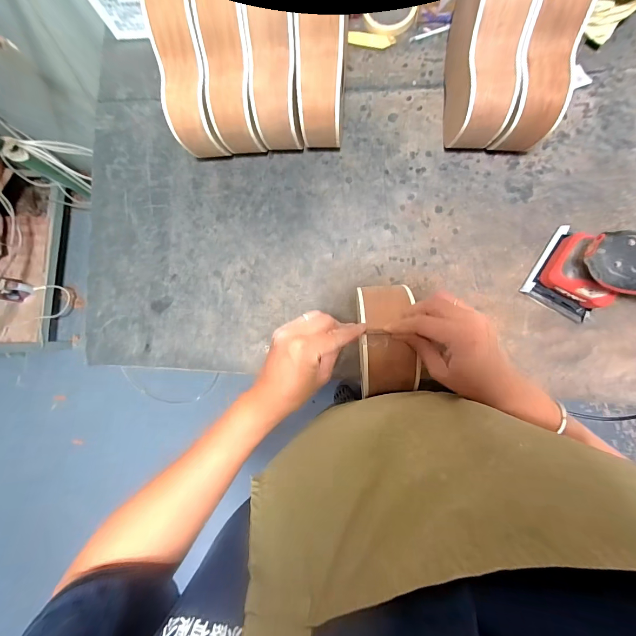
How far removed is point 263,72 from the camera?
45.0cm

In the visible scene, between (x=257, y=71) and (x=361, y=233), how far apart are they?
284 mm

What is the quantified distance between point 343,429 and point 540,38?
1.794 feet

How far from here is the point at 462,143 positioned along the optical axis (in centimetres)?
49.2

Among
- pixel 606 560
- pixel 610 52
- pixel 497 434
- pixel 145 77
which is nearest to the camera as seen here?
pixel 606 560

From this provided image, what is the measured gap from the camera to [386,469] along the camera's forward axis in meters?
0.217

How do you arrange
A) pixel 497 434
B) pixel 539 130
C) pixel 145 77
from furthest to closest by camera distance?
1. pixel 145 77
2. pixel 539 130
3. pixel 497 434

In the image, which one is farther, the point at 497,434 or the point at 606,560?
the point at 497,434

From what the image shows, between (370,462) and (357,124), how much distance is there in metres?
0.563

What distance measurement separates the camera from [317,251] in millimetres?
565

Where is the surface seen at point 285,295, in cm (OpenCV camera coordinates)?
(-5.8, -4.1, 56.6)

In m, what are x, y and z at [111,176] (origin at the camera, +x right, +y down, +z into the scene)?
(-0.408, -0.280, 0.620)

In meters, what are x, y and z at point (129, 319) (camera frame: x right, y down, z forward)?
(-0.358, 0.003, 0.594)

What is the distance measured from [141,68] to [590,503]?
0.885 meters

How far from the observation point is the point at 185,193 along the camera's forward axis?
595 mm

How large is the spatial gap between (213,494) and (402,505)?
0.219 metres

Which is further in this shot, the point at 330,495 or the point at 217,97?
the point at 217,97

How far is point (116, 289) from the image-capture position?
0.602 metres

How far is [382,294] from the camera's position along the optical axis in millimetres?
417

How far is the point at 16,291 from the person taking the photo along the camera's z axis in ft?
4.230

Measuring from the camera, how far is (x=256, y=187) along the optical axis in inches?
22.69

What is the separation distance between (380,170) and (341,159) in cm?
7.2

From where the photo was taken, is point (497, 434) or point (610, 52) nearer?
point (497, 434)
